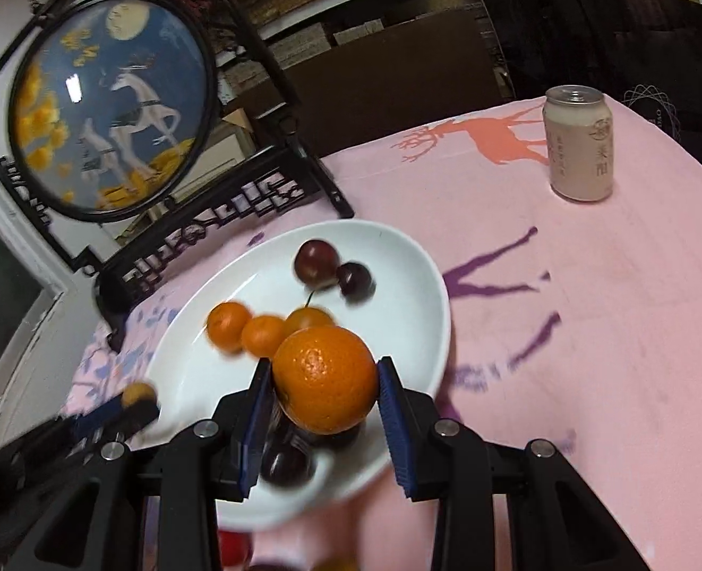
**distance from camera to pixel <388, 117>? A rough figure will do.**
Close to 93 centimetres.

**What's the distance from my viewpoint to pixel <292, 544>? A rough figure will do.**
The depth is 14 centimetres.

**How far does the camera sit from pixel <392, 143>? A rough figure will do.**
I'd say 44 centimetres.

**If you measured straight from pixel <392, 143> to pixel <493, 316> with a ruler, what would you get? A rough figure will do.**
approx 33 centimetres

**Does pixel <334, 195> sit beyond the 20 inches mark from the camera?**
no

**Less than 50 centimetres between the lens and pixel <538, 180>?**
yes

